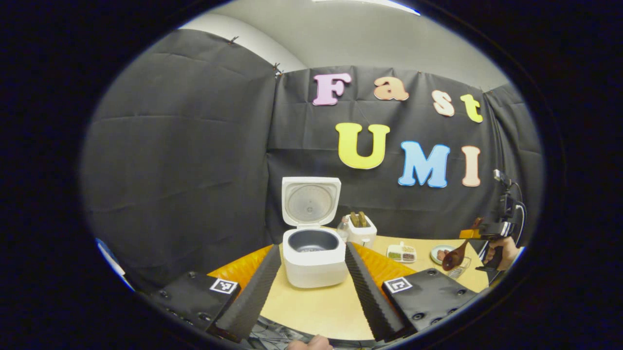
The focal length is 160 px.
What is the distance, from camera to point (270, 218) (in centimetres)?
125.5

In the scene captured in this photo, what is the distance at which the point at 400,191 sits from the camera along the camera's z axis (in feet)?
2.99

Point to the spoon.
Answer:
(455, 257)

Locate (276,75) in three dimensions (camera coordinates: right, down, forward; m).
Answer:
(-0.359, -1.134, 1.191)

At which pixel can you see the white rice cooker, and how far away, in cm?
[311, 262], 42.5 cm

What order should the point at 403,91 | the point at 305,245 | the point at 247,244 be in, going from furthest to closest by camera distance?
the point at 247,244 → the point at 403,91 → the point at 305,245

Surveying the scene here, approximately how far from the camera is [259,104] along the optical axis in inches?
42.14

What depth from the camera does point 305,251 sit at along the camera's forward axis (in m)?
0.68

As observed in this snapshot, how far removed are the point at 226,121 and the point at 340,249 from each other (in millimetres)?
1003

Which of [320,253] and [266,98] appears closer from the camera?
[320,253]

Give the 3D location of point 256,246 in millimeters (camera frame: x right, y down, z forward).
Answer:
(-466, 663, 1112)

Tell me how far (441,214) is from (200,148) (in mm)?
1599

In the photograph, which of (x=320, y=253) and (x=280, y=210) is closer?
(x=320, y=253)

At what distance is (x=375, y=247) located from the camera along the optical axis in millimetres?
770

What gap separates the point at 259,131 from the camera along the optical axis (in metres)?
1.11

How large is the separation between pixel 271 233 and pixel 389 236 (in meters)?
0.97

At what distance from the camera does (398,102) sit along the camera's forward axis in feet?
2.72

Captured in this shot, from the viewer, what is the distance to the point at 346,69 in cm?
95.4

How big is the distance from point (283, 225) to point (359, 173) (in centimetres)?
78.0

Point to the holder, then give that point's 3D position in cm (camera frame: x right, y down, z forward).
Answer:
(361, 229), at (24.6, 30.4, 70.9)
